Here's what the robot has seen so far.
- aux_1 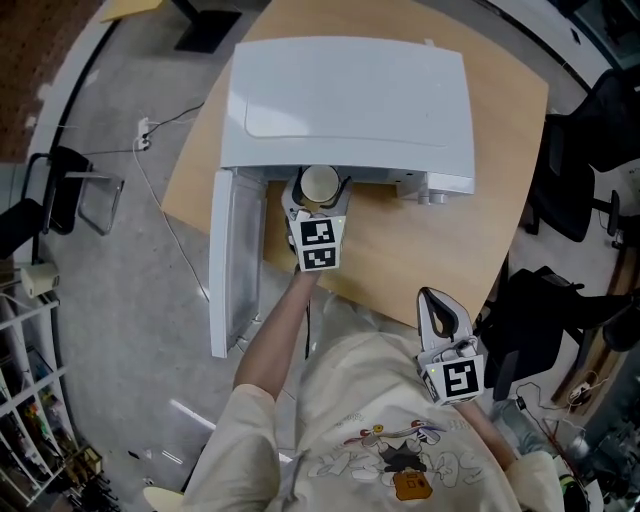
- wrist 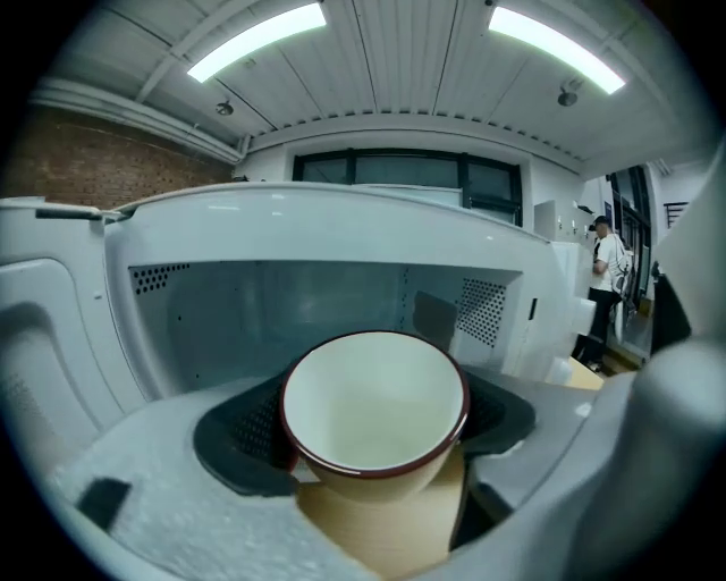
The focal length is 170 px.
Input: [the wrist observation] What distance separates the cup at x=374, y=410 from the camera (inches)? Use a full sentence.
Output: Looking through the camera, the cup at x=374, y=410 is about 2.8 inches away.
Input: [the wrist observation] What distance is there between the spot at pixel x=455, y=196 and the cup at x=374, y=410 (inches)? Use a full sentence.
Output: The estimated distance from the cup at x=374, y=410 to the spot at pixel x=455, y=196 is 110.3 inches.
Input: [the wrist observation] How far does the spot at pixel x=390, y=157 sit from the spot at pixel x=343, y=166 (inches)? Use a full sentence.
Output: Between the spot at pixel x=343, y=166 and the spot at pixel x=390, y=157, the distance is 28.3 inches.
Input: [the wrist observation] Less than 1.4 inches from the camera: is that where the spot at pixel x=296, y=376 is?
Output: No.
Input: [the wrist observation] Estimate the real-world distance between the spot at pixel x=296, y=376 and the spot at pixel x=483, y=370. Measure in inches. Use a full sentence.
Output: The spot at pixel x=296, y=376 and the spot at pixel x=483, y=370 sit about 7.2 inches from each other.
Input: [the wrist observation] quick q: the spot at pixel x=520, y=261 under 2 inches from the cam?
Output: No.
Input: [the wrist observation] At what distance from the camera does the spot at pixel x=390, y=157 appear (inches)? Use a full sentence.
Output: The distance from the camera to the spot at pixel x=390, y=157 comes out to 84.1 inches.
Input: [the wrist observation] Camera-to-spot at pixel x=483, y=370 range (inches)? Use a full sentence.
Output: The camera sees the spot at pixel x=483, y=370 at a depth of 6.0 inches.
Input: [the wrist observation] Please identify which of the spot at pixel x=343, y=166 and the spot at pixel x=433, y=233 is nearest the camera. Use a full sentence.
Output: Between the spot at pixel x=343, y=166 and the spot at pixel x=433, y=233, the lens is nearest to the spot at pixel x=433, y=233.
